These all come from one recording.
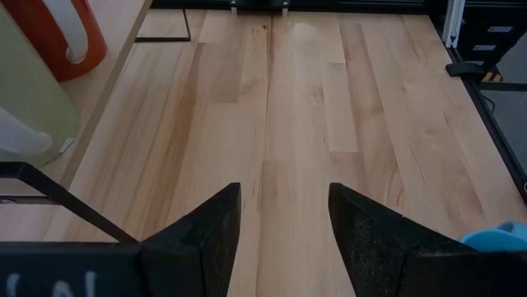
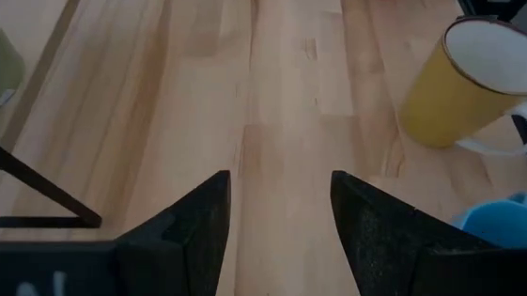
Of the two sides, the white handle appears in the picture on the right.
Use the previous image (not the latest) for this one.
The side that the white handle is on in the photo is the left.
